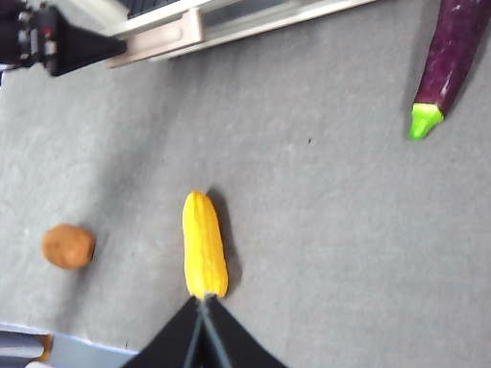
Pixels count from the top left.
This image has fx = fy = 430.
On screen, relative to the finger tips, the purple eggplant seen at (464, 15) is higher.
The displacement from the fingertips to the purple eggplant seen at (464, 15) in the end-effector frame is 8.6 in right, 4.0 in up and 11.4 in forward.
